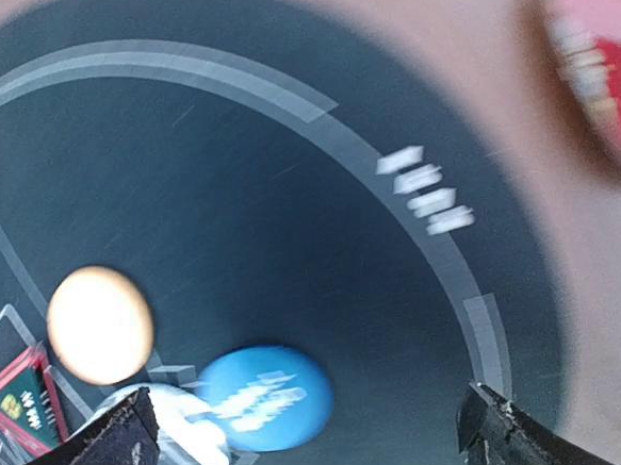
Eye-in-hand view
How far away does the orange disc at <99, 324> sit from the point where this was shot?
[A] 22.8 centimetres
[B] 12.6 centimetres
B

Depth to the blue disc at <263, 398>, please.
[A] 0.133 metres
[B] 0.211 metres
A

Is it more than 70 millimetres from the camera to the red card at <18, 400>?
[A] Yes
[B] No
A

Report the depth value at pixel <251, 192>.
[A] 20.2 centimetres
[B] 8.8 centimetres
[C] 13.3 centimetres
C

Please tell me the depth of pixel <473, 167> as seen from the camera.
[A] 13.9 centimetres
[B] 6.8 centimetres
A

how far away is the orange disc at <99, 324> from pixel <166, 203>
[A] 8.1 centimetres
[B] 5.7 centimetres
B

